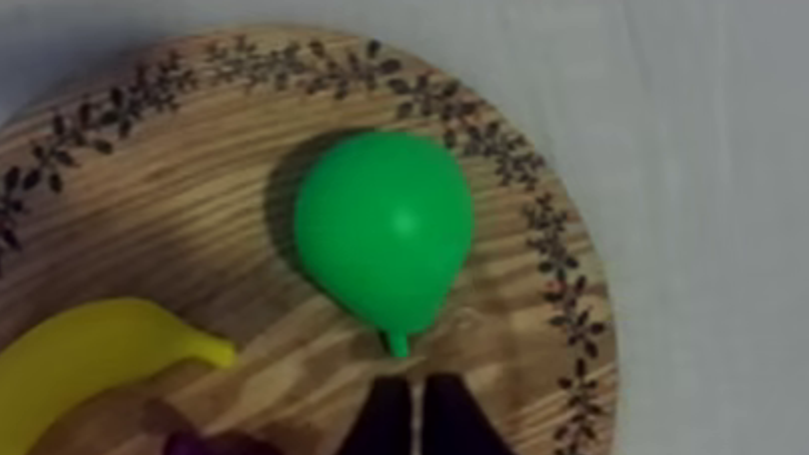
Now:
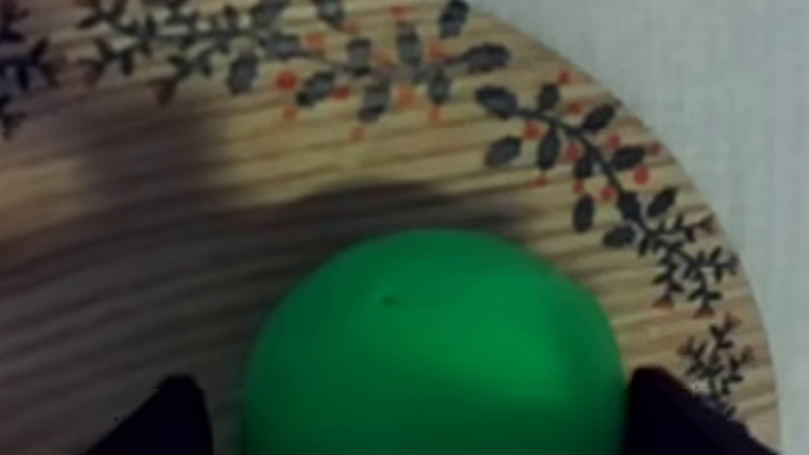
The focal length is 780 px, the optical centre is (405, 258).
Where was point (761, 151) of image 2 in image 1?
[556, 104]
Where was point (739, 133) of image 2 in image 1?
[540, 95]
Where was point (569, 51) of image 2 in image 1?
[435, 62]
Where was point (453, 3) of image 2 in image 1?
[372, 41]
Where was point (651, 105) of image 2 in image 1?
[484, 85]
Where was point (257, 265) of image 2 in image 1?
[294, 171]
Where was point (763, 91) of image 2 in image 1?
[551, 72]
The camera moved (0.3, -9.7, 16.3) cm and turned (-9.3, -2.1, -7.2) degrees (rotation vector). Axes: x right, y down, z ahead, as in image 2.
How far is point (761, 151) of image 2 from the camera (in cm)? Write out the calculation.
Same point in image 1: (556, 104)
Lens distortion: too large to triangulate
Depth ≈ 20.0 cm
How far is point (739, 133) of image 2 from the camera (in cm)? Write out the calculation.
Same point in image 1: (540, 95)
Lens distortion: too large to triangulate
Depth ≈ 19.6 cm
